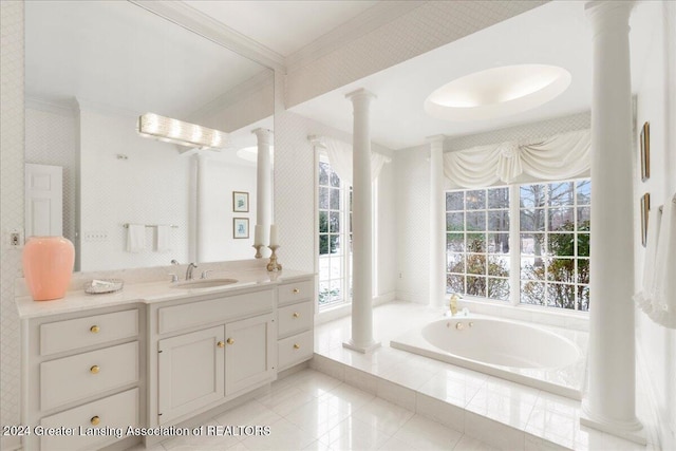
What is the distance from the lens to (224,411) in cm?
211

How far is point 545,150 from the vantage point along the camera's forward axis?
136 inches

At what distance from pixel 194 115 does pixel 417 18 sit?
1.88 metres

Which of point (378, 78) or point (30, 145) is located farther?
point (378, 78)

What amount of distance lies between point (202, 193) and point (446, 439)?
2.47m

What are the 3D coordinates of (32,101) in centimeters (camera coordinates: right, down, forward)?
(-182, -74, 182)

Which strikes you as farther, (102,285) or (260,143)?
(260,143)

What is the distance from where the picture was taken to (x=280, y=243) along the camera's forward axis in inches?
125

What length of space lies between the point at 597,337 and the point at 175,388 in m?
2.42

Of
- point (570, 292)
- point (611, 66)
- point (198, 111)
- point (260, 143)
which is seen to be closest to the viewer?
point (611, 66)

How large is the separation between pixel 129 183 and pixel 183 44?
3.96ft

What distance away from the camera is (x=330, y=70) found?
2791mm

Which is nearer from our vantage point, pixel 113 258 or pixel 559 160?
pixel 113 258

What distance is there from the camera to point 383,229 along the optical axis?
15.3 feet

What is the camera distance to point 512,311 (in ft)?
12.2

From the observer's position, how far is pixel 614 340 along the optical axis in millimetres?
1643

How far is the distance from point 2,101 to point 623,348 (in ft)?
12.1

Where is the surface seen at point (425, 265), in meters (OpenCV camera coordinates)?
(1.31, 0.60, 4.58)

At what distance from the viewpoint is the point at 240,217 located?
2.80 metres

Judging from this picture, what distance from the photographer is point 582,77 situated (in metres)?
2.57

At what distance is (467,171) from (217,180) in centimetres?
316

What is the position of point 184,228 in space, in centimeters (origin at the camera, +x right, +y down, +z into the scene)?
(-122, 3, 242)

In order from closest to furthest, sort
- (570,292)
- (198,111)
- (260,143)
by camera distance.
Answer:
(198,111) → (260,143) → (570,292)
